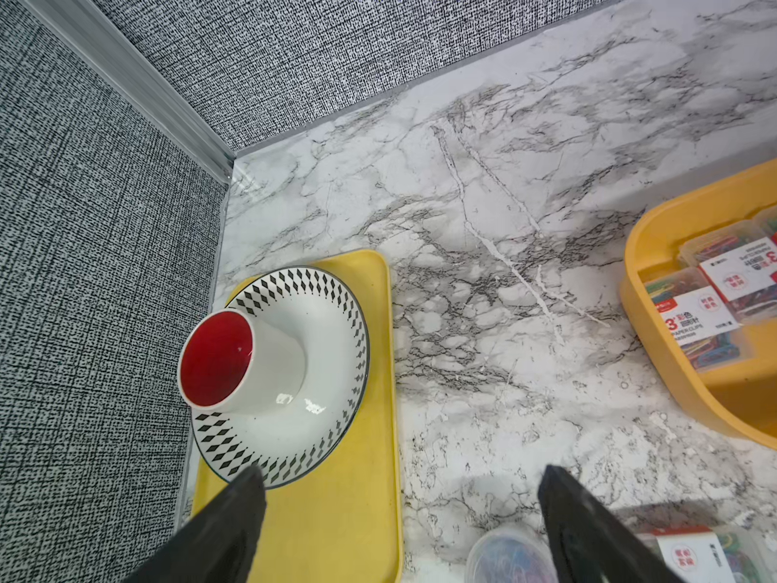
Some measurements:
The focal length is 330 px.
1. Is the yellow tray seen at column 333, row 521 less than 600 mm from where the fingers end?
yes
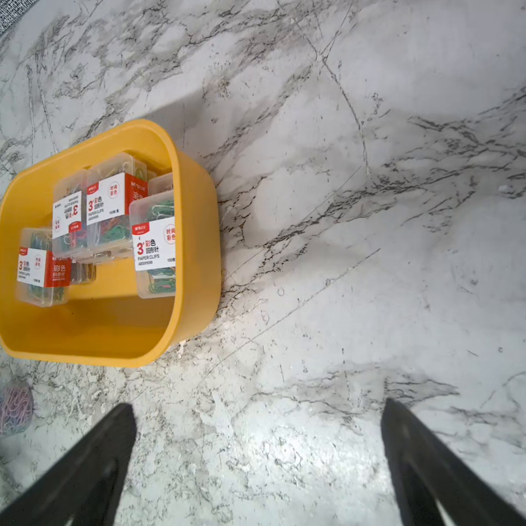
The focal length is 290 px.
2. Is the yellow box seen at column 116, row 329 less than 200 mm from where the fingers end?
no
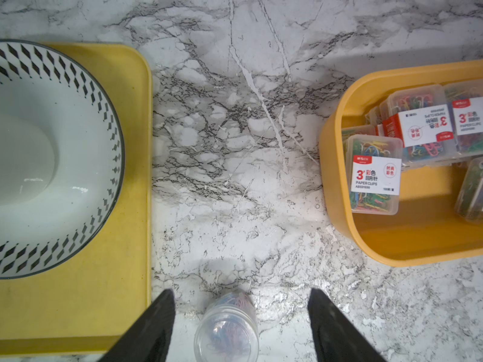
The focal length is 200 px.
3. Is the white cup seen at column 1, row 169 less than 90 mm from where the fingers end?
no
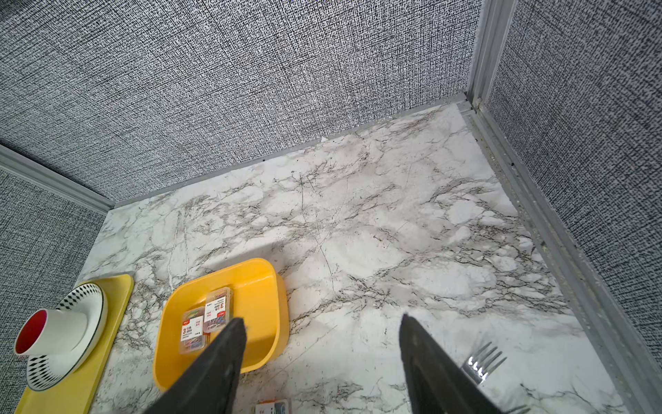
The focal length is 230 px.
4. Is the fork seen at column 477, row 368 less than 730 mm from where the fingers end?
yes
